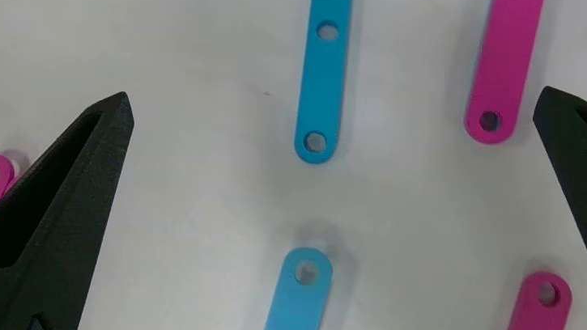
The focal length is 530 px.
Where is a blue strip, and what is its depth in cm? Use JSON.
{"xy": [323, 82], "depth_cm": 22.8}
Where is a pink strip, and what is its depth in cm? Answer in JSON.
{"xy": [492, 114], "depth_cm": 21.6}
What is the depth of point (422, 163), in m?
0.224
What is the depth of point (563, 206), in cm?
21.4
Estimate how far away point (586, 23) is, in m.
0.229
